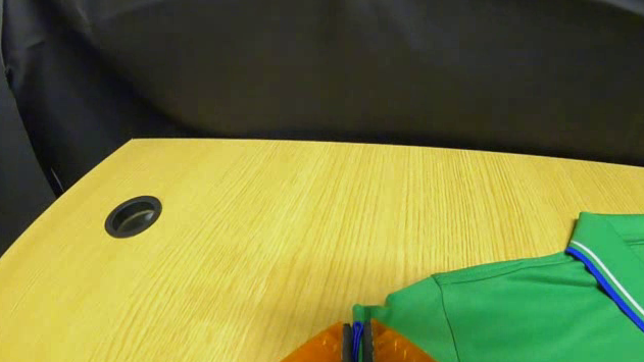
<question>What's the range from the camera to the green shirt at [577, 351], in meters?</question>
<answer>The depth is 0.105 m.</answer>
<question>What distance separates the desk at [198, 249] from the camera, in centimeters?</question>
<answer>19.1 cm, roughly.</answer>
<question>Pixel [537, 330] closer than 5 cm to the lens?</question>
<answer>No</answer>
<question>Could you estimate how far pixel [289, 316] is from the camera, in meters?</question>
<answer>The depth is 0.152 m.</answer>
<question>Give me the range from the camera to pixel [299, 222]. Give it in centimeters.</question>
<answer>Somewhere near 21.1 cm.</answer>
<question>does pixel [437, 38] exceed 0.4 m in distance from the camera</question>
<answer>No</answer>
